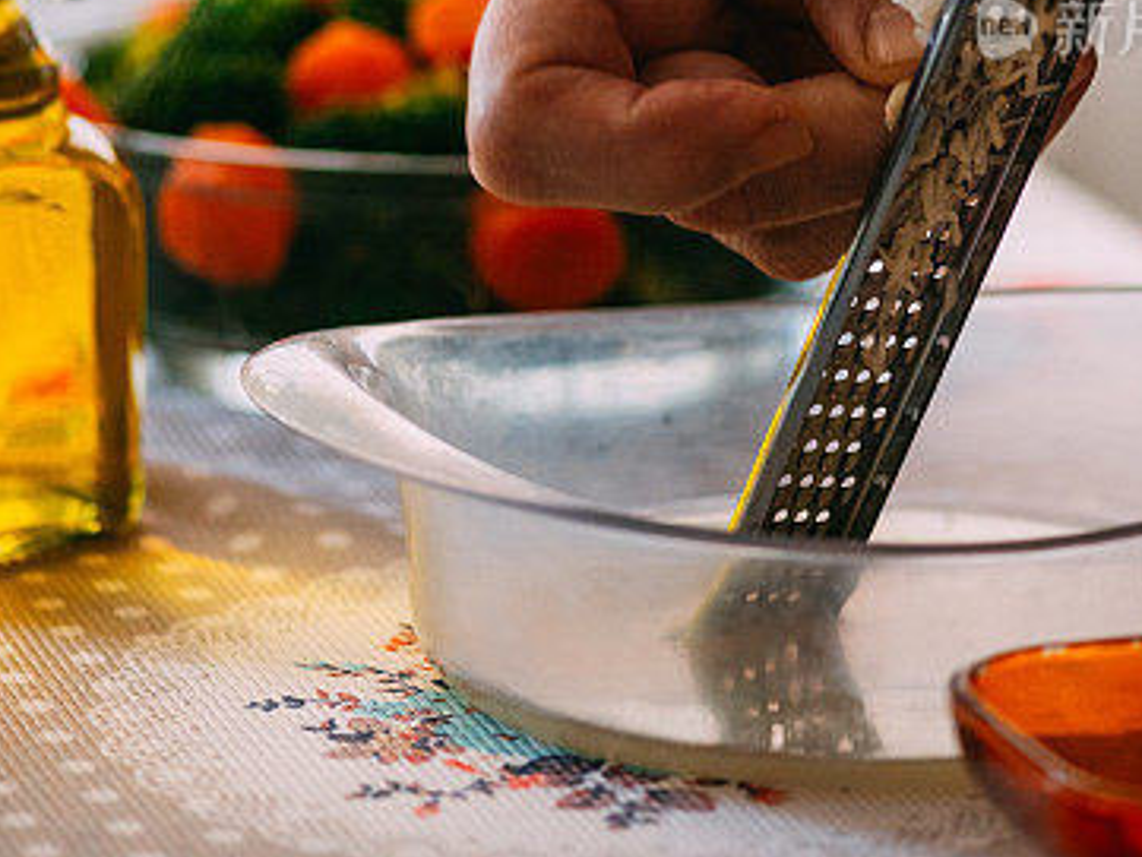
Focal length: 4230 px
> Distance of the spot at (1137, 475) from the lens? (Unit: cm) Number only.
90.6
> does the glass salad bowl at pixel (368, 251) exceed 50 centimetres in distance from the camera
yes
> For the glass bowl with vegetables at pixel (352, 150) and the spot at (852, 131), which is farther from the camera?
glass bowl with vegetables at pixel (352, 150)
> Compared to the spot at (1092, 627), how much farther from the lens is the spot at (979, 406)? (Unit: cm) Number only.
13.4
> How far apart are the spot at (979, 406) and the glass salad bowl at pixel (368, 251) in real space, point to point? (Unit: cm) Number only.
16.9
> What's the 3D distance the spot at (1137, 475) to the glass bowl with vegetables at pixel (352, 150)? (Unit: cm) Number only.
23.0
